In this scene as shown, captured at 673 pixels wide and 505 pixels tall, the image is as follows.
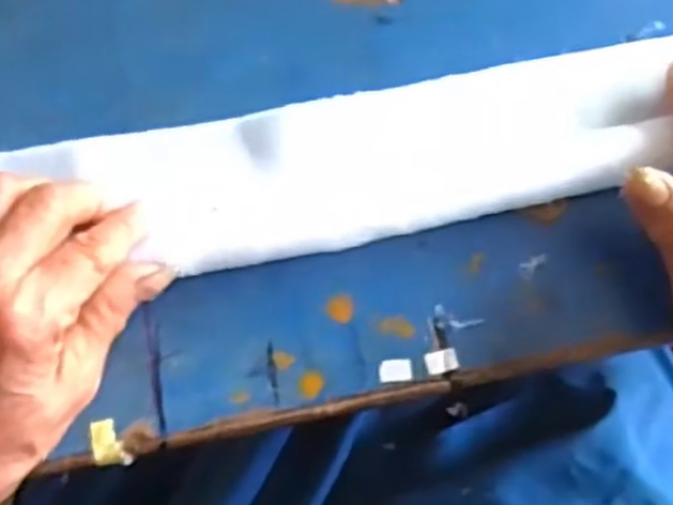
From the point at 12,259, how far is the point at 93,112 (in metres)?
0.100

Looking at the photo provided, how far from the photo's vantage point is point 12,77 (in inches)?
13.51

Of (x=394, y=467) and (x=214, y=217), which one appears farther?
(x=394, y=467)

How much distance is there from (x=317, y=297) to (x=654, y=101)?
0.533 feet

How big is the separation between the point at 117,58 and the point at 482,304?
0.621 feet

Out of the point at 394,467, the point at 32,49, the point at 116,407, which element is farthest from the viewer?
the point at 394,467

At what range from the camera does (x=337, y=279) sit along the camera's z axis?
32.3 centimetres

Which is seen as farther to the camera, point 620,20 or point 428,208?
point 620,20

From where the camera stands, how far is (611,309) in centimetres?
32.6

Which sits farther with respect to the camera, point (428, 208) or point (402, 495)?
point (402, 495)

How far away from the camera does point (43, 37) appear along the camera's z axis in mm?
348

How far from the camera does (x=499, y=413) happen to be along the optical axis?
1.279ft

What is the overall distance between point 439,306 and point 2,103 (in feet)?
0.671

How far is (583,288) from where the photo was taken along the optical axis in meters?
0.328

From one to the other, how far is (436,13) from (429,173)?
0.081 meters

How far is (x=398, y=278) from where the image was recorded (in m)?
0.325

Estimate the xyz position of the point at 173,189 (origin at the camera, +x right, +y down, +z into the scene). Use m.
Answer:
(-0.065, -0.025, 0.318)

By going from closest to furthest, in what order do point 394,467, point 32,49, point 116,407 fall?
point 116,407 → point 32,49 → point 394,467

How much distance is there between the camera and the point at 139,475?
0.421 metres

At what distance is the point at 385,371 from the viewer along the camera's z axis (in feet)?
1.041

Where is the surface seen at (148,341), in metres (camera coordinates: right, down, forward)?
(-0.074, 0.035, 0.313)

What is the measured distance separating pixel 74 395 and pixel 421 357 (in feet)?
0.434

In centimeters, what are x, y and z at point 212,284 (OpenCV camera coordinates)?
(-5.0, 1.3, 31.9)
